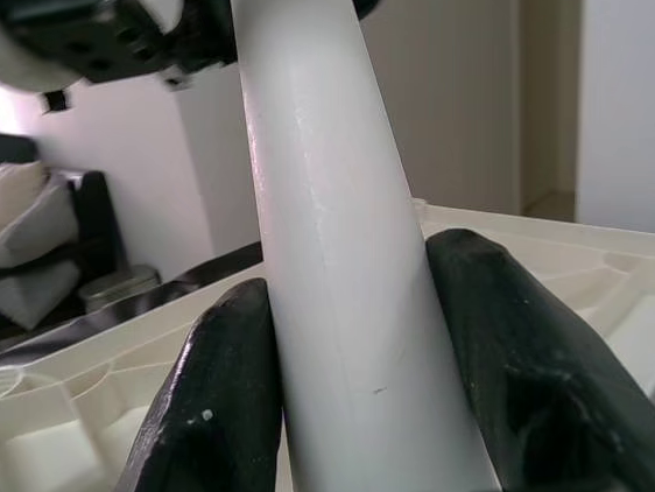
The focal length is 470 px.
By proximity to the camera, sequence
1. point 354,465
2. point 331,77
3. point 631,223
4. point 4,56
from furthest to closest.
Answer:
point 631,223
point 4,56
point 331,77
point 354,465

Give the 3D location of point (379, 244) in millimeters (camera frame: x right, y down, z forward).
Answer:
(9, 0, 84)

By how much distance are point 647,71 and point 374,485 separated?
47.7 cm

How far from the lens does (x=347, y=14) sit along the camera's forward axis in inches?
4.18

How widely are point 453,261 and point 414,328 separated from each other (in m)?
0.013

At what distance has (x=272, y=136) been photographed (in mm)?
96

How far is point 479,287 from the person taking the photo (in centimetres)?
7.1

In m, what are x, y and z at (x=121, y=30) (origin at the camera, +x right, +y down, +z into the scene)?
(-0.059, -0.062, 0.133)

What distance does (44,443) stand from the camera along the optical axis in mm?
250

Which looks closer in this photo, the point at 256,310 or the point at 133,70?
the point at 256,310

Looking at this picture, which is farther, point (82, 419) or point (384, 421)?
point (82, 419)

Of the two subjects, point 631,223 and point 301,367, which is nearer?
point 301,367

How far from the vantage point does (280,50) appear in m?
0.101

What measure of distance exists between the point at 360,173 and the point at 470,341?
3.7 cm

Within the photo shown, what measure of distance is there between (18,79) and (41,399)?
0.699ft

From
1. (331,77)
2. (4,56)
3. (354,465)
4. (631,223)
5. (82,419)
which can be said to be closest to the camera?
(354,465)

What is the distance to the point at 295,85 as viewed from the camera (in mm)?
96

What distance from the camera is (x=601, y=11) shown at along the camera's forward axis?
426 millimetres

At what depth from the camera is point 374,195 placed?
0.088m

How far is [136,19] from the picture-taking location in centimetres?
13.2

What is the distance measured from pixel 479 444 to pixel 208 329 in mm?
46

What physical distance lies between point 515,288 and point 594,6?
1.554 ft

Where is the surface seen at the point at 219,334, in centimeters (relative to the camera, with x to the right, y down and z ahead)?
(-1.7, 1.4, 7.2)
